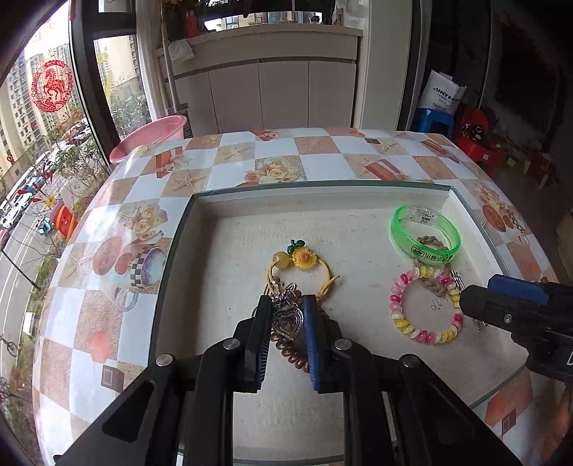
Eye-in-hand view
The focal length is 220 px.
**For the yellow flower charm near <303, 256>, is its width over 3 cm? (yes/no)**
No

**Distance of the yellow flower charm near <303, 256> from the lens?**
17.5 cm

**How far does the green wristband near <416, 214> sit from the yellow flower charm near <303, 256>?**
13.7 cm

